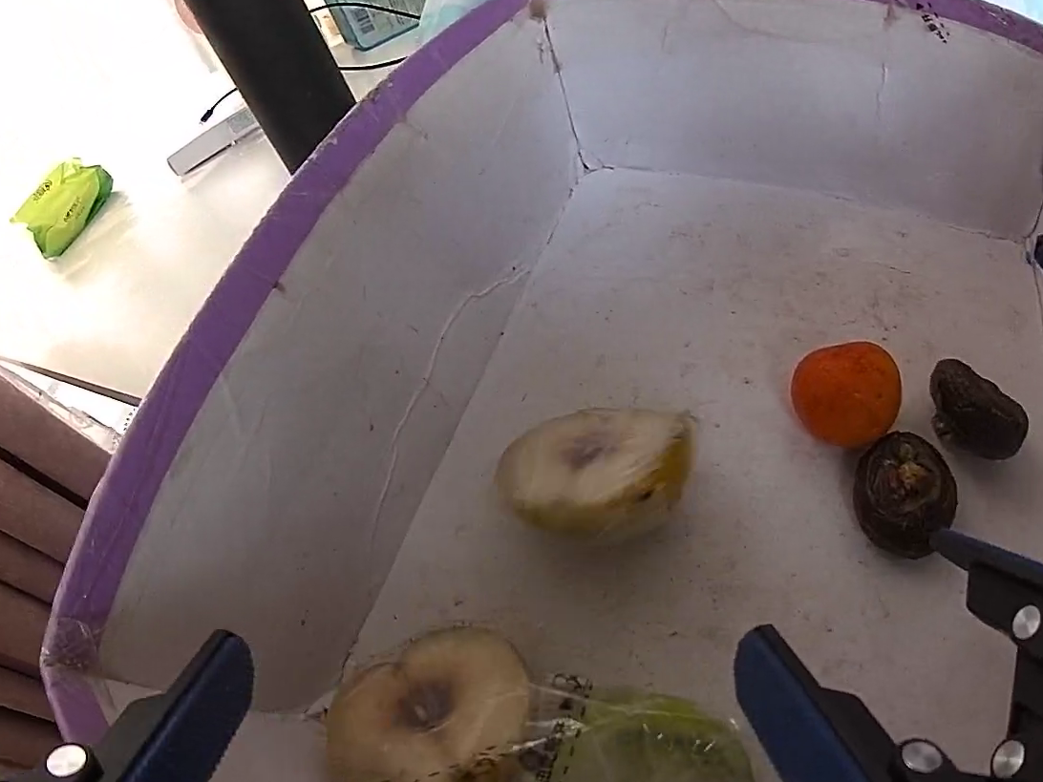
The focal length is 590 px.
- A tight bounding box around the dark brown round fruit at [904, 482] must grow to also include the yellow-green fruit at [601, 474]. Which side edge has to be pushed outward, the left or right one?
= left
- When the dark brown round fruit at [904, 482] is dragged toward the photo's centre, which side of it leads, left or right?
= left
